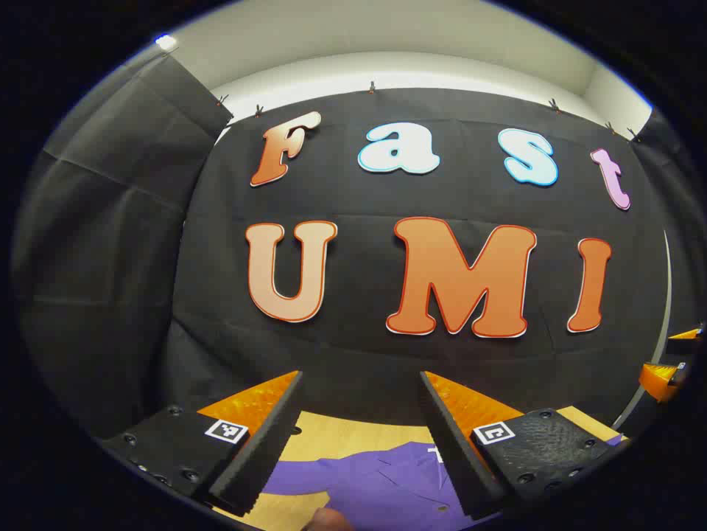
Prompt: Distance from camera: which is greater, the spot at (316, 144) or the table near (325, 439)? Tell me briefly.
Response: The spot at (316, 144) sits farther back.

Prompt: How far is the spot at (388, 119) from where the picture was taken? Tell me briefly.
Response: Roughly 0.670 m from the viewpoint.

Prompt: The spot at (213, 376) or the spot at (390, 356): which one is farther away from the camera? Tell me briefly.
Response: the spot at (213, 376)

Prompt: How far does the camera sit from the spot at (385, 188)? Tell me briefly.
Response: That's 0.635 m.

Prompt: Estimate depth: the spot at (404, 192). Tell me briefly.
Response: The spot at (404, 192) sits about 0.615 m away.

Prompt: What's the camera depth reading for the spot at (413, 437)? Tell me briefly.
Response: 0.520 m, roughly.

